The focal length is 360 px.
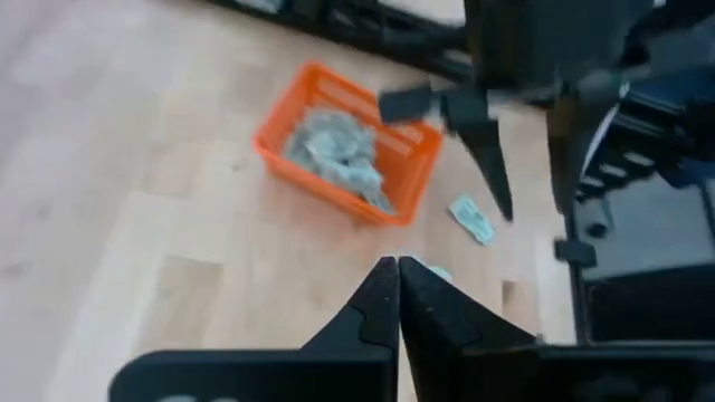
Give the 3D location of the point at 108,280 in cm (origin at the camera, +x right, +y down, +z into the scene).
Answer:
(-20.5, 6.2, 29.1)

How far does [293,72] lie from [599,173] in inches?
21.47

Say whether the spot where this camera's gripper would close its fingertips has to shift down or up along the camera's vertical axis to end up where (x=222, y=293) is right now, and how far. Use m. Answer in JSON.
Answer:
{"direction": "down", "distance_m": 0.057}

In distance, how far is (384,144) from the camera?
40.0 cm

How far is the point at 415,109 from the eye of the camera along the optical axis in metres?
0.218

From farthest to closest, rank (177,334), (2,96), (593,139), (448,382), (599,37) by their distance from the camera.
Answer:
(2,96), (177,334), (593,139), (599,37), (448,382)

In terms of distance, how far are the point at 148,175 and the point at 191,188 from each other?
0.039 m

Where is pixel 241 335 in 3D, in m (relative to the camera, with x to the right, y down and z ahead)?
(-0.100, 0.111, 0.304)

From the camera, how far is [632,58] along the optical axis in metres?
0.197

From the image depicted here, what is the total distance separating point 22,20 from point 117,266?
265 millimetres

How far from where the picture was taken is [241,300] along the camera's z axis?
0.314m

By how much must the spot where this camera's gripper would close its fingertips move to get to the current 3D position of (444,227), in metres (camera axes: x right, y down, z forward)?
(0.081, 0.005, 0.285)

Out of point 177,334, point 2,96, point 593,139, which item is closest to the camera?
point 593,139

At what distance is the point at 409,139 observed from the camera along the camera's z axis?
0.386 metres

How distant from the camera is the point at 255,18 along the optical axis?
424 millimetres

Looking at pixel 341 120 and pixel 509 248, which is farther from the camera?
pixel 509 248

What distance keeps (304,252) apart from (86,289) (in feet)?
0.579

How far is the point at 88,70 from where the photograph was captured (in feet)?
1.140

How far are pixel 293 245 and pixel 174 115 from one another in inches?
6.90

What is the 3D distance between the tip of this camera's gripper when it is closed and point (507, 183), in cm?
15.6

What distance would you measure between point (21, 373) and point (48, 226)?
4.34 inches

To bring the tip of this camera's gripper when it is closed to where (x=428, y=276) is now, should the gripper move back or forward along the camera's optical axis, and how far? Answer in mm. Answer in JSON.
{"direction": "back", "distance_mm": 20}

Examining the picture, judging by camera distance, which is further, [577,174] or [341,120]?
[341,120]

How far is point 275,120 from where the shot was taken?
32.4 cm

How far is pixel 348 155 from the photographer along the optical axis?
355mm

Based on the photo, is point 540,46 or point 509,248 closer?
point 540,46

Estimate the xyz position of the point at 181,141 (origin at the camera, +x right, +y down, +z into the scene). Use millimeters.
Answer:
(-174, -62, 349)
